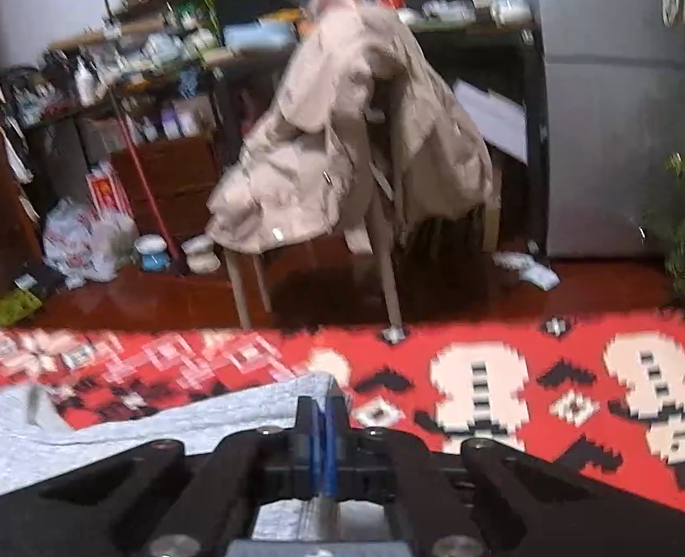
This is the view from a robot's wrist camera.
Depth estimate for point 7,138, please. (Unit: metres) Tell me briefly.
It's 1.70 meters away.
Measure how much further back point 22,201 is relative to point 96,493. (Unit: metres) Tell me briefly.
Looks like 1.77 meters.
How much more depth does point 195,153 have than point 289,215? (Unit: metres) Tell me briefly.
Something like 0.76 meters.
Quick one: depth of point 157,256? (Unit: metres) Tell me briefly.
1.84 meters from the camera.
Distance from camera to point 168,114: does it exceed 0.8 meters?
yes
